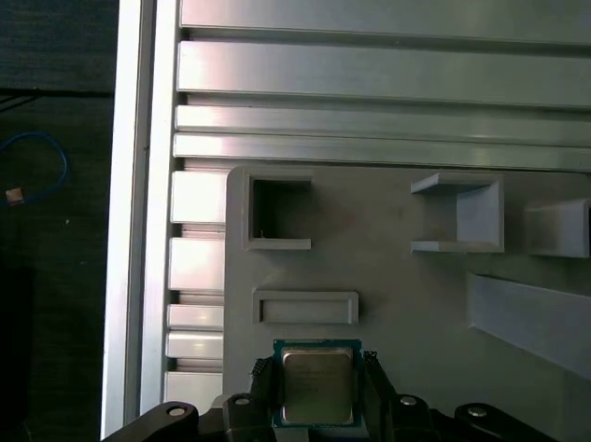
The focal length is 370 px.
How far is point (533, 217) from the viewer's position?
0.696ft

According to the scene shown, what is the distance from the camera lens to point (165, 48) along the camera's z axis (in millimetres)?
224

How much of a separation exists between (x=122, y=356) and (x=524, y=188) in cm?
25.9

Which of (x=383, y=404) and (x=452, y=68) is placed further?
(x=452, y=68)

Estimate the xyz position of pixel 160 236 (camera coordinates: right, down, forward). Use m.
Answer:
(-0.081, 0.009, 0.220)

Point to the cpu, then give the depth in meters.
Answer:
[316,384], 0.146 meters

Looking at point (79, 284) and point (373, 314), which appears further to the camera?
point (79, 284)

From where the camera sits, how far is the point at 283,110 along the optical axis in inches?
8.83

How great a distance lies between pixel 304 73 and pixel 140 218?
133mm

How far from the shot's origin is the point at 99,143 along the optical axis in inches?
42.48

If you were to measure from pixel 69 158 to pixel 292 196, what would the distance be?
1.100 metres

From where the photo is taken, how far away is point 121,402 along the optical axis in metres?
0.215

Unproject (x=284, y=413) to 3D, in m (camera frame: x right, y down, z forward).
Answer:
(-0.004, 0.078, 0.146)

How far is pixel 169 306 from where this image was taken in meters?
0.219

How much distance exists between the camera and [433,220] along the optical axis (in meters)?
0.216

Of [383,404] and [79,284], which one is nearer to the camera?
[383,404]

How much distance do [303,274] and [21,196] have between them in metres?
1.179

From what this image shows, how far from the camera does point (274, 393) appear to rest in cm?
14.2
